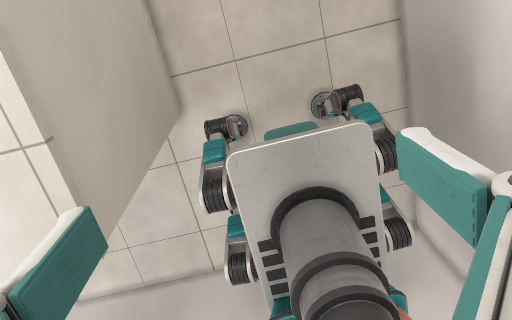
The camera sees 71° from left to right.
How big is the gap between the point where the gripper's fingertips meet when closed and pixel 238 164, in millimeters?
559

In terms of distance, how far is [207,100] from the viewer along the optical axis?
1.238 metres

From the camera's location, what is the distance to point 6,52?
41.2 centimetres

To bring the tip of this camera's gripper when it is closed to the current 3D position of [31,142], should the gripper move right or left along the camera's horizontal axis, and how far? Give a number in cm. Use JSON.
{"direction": "left", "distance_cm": 27.0}

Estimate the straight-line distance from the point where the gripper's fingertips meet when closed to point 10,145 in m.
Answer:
0.403

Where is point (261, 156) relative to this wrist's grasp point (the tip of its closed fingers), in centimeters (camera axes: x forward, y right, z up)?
(55.4, 1.6, 2.2)

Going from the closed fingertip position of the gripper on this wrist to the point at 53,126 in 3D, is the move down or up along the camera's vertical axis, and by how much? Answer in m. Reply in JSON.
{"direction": "up", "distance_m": 0.059}

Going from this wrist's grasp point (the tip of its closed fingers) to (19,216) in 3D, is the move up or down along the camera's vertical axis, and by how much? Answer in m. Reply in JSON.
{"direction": "down", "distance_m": 0.060}

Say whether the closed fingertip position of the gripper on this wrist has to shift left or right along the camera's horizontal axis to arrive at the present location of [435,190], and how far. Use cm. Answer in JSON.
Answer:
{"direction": "right", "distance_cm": 7.3}

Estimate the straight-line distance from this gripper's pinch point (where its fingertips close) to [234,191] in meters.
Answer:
0.585

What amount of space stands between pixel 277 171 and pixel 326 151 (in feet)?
0.350

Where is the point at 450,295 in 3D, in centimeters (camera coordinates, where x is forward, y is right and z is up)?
(112.0, 60.2, -42.0)

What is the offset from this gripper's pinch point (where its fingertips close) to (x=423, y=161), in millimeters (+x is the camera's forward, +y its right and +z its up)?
(-32, 70, 14)

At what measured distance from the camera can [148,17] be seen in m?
1.111

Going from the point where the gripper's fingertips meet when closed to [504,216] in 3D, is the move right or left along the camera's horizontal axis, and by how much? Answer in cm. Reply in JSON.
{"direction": "right", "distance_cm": 7.1}

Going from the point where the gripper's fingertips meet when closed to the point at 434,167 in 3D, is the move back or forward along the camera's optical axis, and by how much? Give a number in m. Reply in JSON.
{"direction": "back", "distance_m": 0.040}

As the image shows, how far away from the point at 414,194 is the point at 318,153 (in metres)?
0.856

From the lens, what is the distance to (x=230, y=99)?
1.240 metres

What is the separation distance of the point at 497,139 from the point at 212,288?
3.532 feet

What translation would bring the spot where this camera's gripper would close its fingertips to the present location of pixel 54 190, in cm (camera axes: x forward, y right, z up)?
(29.6, -25.6, -2.5)
